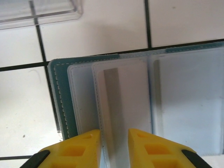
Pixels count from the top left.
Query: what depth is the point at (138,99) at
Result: 9.6 cm, roughly.
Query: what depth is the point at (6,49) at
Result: 13.3 cm, roughly.
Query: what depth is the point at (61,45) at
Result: 12.8 cm, roughly.
